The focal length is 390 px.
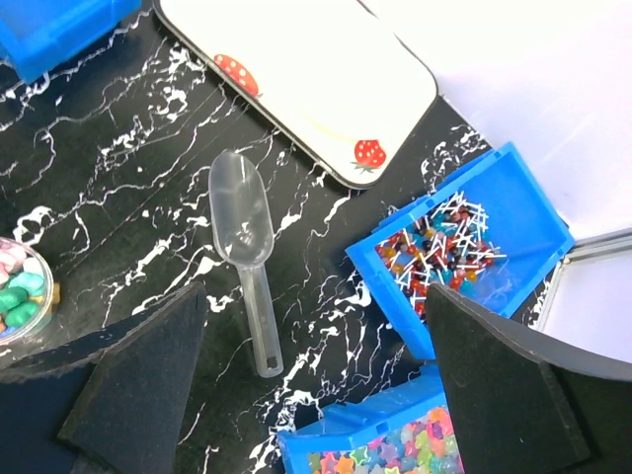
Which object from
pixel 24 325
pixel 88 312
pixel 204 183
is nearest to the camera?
pixel 24 325

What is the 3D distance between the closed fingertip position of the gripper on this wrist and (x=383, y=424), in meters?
0.229

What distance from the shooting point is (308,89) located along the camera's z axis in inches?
19.21

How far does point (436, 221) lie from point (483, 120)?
8.51 inches

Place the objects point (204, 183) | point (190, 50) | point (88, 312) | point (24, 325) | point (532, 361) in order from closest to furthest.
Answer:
point (532, 361) < point (24, 325) < point (88, 312) < point (204, 183) < point (190, 50)

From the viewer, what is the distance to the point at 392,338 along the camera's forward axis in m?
0.472

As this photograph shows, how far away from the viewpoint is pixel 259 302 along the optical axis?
38.3 centimetres

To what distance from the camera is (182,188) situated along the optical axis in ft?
1.367

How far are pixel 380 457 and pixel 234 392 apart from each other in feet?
0.581

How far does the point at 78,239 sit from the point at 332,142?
1.005ft

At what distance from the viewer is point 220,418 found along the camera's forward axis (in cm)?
37.5

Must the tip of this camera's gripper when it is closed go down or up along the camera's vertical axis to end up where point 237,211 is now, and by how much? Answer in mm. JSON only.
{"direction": "up", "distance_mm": 50}

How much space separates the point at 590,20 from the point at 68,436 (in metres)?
0.598

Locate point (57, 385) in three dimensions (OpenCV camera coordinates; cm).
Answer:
(-4.5, 2.5, 6.6)

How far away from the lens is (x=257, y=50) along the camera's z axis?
493mm

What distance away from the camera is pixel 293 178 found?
474 millimetres

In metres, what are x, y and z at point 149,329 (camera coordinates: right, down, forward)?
(-0.044, 0.023, 0.100)

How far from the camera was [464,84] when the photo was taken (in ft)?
1.937

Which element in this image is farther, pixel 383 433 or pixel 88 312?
pixel 88 312

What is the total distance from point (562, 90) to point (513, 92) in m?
0.062

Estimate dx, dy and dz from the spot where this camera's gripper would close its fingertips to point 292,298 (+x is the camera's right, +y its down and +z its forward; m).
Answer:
(-0.029, 0.045, 0.286)

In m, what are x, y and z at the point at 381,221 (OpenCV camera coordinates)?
(0.073, -0.023, 0.460)

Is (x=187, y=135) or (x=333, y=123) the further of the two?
(x=333, y=123)

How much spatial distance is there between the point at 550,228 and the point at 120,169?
509 mm

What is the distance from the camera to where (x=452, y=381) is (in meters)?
0.119

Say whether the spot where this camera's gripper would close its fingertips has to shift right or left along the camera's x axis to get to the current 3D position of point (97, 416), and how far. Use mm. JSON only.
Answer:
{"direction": "left", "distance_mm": 43}

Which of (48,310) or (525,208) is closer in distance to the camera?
(48,310)
